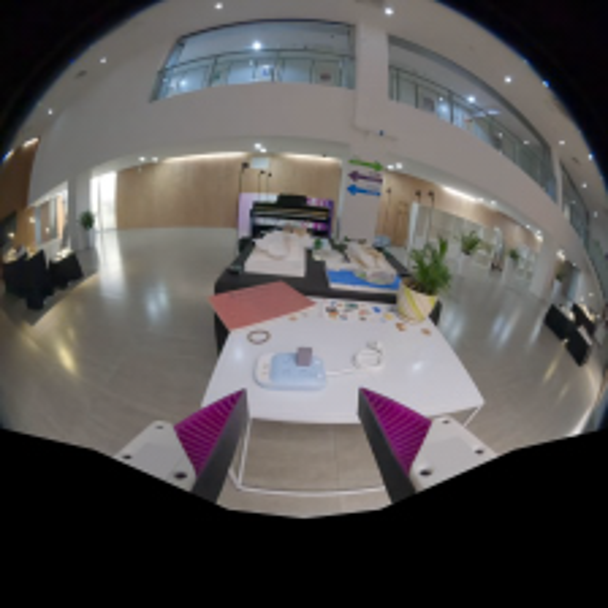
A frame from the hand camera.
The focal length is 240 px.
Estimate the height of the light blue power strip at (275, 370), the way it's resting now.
around 3.4 centimetres
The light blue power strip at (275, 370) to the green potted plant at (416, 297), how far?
around 61.2 centimetres
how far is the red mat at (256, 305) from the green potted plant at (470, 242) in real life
around 528.9 centimetres
